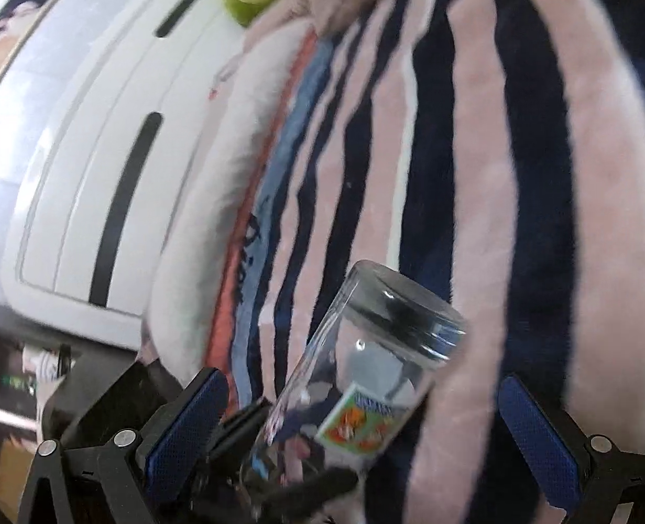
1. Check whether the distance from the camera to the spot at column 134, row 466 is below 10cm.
yep
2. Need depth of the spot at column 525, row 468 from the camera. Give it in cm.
about 8.3cm
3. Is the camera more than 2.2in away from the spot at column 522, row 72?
yep
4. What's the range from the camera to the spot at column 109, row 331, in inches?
about 26.7in
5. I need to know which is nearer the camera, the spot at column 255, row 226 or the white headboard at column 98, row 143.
the spot at column 255, row 226
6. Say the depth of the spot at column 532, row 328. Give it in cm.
about 10.1cm
